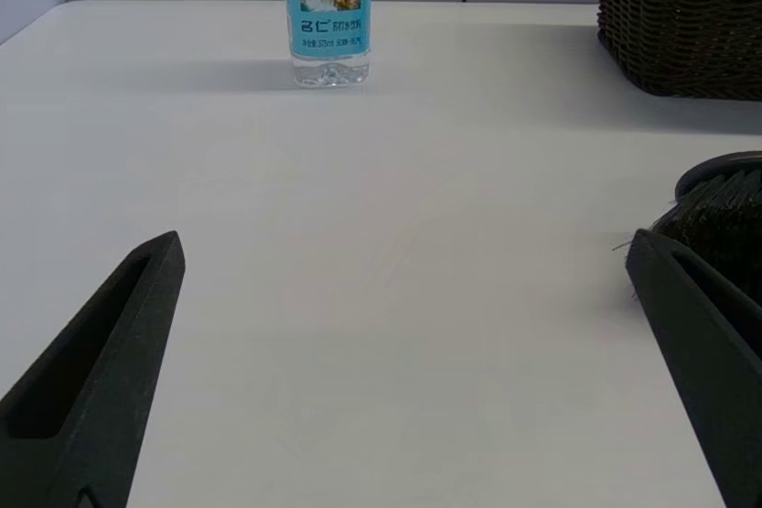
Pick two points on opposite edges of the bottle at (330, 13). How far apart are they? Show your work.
Real span ≈ 5.5 cm
Edge pixels: (287, 13), (370, 13)
Span in pixels = 370 - 287 = 83 px
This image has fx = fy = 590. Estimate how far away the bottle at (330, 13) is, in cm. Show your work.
Depth = focal length · real span / span in pixels = 590 · 5.5 / 83 = 39.1 cm
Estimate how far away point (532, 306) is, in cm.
25.9
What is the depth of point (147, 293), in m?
0.10
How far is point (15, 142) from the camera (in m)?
0.37
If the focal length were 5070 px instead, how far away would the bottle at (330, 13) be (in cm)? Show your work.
Depth = focal length · real span / span in pixels = 5070 · 5.5 / 83 = 336.0 cm
